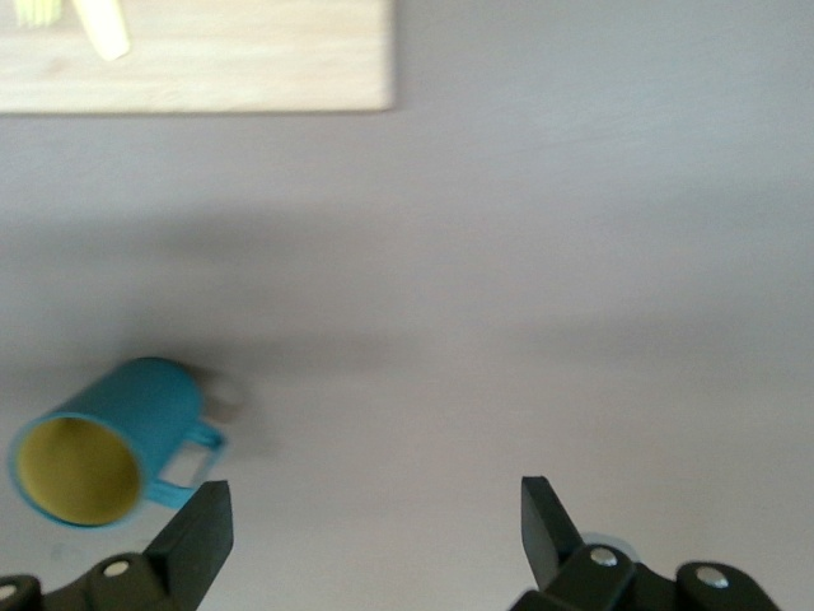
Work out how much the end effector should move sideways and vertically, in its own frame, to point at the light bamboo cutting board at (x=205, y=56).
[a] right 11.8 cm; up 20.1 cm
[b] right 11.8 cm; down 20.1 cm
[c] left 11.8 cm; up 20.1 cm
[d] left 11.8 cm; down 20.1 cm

[c]

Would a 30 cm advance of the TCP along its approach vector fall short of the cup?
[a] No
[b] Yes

[a]

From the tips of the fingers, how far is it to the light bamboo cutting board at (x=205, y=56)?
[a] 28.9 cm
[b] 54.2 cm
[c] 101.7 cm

[a]

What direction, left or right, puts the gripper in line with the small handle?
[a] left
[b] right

[a]

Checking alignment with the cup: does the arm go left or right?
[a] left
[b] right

[a]

